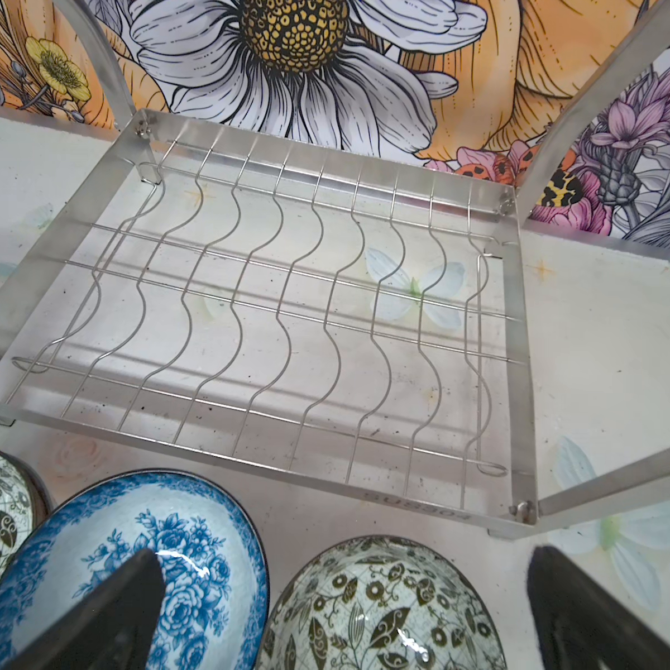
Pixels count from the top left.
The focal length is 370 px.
In the wrist view, the vertical jog that puts the tool tip in line with the black-and-white bowl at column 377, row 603 is 13.6 cm down.
In the pointing direction, the distance still to close between the jaws and the black-and-white bowl is 7.5 cm.
Taken left-right from the claw, the black-and-white bowl is located 2.1 cm right.
